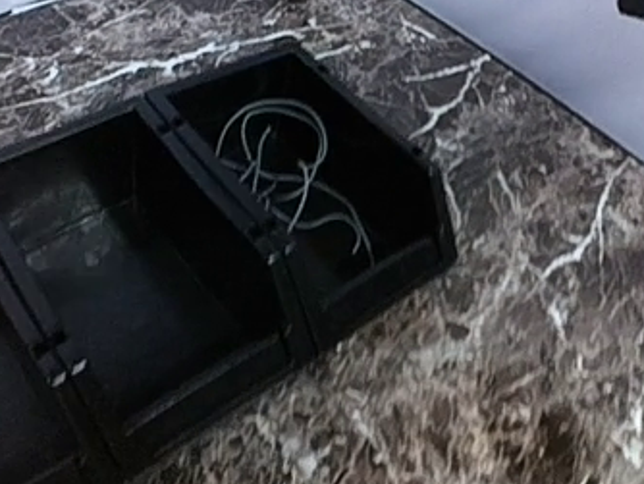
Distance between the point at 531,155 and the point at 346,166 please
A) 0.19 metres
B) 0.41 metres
A
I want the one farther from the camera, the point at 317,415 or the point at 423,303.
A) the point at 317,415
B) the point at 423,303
B
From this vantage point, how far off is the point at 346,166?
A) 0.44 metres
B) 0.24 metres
A
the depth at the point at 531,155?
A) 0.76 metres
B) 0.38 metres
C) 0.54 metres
C
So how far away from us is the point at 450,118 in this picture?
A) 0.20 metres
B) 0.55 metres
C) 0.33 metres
B
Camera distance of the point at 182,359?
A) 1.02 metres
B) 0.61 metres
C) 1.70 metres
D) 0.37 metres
D
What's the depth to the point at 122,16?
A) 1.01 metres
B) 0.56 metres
B
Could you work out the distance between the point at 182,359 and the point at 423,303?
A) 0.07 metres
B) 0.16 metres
B
